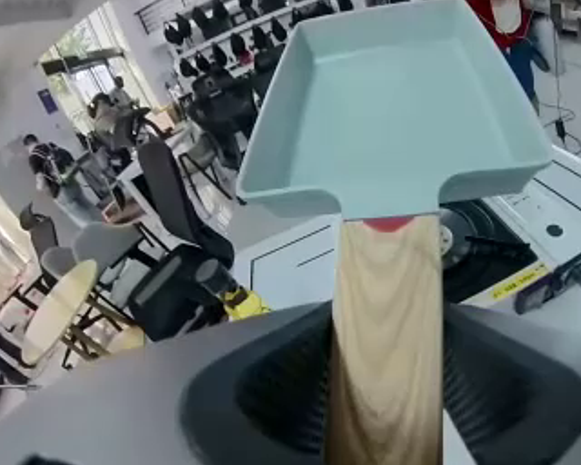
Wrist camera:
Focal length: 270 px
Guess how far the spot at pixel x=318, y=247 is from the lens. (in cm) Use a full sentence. Relative to the camera, the spot at pixel x=318, y=247 sits at a depth of 58.7 cm.
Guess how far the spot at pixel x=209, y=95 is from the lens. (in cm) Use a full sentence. Relative to the camera, the spot at pixel x=209, y=95 sits at a depth of 196.0 cm.
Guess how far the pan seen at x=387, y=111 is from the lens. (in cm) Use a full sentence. Relative to the camera, the pan seen at x=387, y=111 sits at a depth of 16.6 cm.
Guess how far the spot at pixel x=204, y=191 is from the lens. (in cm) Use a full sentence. Relative to the camera, the spot at pixel x=204, y=191 sits at a depth of 337.3 cm.
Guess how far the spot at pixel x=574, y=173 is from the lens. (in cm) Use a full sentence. Relative to the camera, the spot at pixel x=574, y=173 sits at a depth of 34.1 cm.
